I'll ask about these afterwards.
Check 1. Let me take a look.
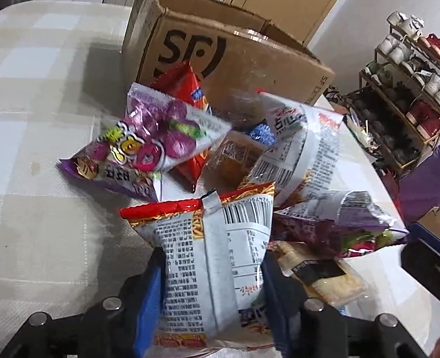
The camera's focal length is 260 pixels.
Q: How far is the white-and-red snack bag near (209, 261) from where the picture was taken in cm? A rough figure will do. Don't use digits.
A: Nine centimetres
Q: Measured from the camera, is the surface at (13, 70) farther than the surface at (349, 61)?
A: No
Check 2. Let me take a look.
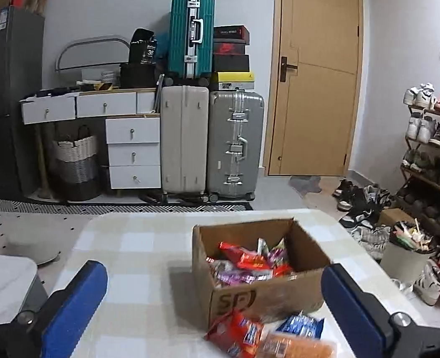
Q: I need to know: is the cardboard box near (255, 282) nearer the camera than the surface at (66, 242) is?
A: Yes
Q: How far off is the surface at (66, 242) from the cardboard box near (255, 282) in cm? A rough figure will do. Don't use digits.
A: One hundred fifty-two centimetres
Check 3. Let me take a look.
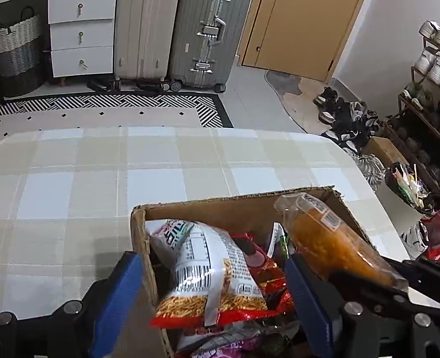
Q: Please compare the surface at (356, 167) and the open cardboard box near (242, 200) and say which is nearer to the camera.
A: The open cardboard box near (242, 200)
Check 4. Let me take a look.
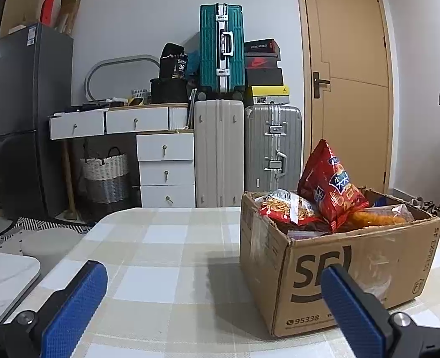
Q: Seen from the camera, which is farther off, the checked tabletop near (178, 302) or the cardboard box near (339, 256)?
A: The checked tabletop
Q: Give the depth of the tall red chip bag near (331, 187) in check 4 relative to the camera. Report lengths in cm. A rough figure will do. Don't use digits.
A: Twenty-five centimetres
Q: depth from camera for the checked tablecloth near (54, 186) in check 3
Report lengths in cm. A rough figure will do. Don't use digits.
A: Thirty-one centimetres
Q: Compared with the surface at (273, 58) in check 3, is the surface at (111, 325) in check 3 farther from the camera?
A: No
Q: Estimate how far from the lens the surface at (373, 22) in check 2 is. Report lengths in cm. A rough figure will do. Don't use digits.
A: Two hundred thirty-two centimetres
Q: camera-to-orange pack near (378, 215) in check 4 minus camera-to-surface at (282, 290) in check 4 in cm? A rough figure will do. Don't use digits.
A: Six centimetres
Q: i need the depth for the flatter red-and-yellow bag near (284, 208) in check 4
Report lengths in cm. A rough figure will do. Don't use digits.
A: Twenty-five centimetres
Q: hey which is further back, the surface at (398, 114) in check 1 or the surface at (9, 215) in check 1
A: The surface at (398, 114) in check 1
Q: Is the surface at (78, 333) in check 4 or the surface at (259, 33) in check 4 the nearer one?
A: The surface at (78, 333) in check 4
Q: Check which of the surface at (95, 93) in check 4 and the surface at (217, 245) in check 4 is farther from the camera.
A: The surface at (95, 93) in check 4
